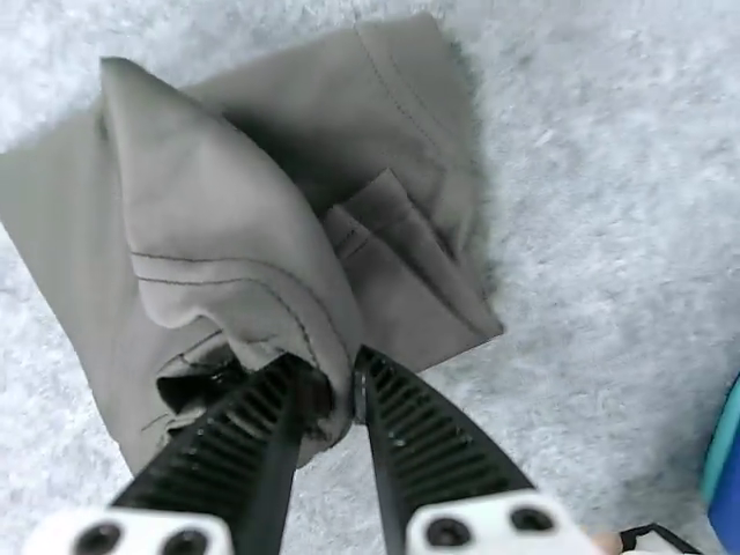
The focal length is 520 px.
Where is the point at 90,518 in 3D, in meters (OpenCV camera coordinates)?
(-0.037, 0.034, 0.073)

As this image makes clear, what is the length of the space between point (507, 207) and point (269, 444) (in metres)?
0.165

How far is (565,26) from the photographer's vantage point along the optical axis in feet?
0.700

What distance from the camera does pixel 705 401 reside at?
0.250 metres

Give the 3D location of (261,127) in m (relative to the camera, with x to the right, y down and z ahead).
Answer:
(-0.036, -0.055, 0.200)

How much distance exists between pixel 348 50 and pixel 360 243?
7.5cm

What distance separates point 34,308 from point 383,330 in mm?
152

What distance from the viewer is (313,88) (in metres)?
0.203

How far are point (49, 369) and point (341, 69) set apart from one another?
182 mm

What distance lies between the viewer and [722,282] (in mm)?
239

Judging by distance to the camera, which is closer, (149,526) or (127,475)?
(149,526)

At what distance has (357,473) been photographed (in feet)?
0.822

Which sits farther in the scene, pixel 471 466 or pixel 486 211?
pixel 486 211

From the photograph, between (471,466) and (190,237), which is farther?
(190,237)

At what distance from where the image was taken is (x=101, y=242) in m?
0.205

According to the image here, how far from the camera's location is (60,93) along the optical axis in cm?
21.1

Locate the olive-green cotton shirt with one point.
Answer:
(232, 208)

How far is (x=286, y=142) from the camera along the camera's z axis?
0.662ft
